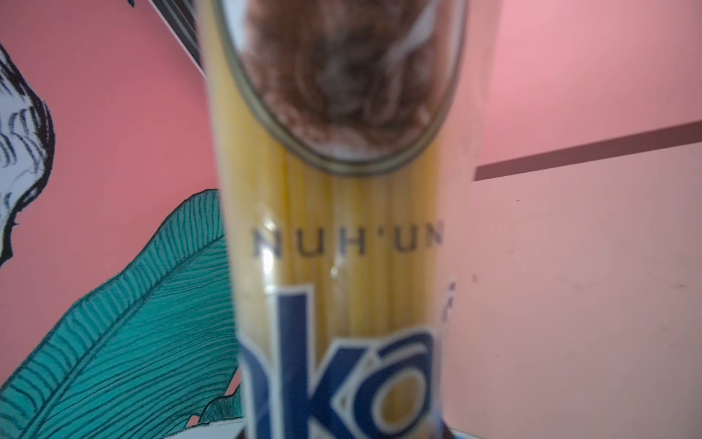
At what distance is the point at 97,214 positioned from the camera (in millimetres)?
220

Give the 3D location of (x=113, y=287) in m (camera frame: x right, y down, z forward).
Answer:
(-0.208, 0.063, 0.222)

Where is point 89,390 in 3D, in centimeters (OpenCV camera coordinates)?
(-21.0, 13.7, 20.2)

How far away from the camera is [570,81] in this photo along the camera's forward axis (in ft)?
0.757

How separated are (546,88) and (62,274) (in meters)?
0.456

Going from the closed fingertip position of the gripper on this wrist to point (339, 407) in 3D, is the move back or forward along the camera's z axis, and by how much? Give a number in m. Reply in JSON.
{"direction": "back", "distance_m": 0.045}

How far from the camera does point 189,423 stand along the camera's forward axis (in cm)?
25.8

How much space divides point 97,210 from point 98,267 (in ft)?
0.157

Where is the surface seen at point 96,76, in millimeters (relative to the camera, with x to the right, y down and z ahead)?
(-232, -119, 230)

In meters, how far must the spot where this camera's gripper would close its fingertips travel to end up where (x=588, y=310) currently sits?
0.149

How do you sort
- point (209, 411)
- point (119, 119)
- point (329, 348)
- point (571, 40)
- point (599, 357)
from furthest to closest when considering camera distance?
point (209, 411) > point (119, 119) > point (571, 40) > point (599, 357) > point (329, 348)

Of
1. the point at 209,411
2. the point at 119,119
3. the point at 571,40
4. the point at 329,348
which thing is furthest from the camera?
the point at 209,411

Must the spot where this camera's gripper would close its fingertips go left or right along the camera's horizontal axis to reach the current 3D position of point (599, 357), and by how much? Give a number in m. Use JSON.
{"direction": "right", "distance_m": 0.133}

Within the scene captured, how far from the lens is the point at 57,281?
19.6cm

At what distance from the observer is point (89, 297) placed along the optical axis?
0.687 ft

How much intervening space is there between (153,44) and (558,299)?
43.0 cm

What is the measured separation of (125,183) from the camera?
9.39 inches

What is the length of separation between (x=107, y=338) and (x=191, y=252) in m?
0.095

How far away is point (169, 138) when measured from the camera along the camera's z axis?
0.278m

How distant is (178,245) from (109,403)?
136 millimetres

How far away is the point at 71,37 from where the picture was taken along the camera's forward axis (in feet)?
0.717

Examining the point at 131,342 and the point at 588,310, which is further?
the point at 131,342

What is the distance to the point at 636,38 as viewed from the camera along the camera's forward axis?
0.660ft

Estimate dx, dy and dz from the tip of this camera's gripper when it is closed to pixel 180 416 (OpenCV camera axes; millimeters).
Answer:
(-168, 145, 156)

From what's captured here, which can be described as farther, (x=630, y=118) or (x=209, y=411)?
(x=209, y=411)

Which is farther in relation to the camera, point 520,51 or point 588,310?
point 520,51

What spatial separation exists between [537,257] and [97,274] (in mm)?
354
